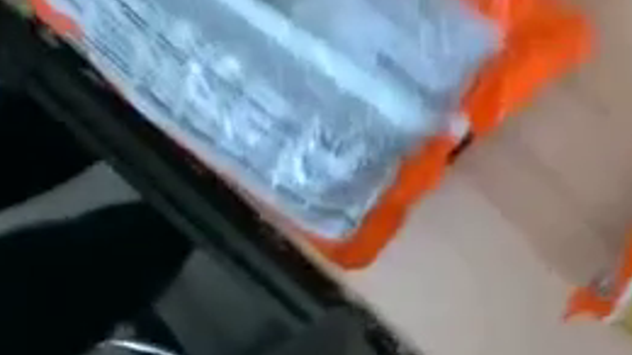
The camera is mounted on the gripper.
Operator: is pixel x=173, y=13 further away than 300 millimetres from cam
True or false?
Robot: False.
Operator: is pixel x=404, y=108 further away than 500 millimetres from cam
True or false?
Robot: False.
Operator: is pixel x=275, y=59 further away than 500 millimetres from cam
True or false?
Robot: False.
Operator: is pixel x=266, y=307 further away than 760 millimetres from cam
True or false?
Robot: False.
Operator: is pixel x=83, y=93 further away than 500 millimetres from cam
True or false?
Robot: False.
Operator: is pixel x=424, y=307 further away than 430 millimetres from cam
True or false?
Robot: False.
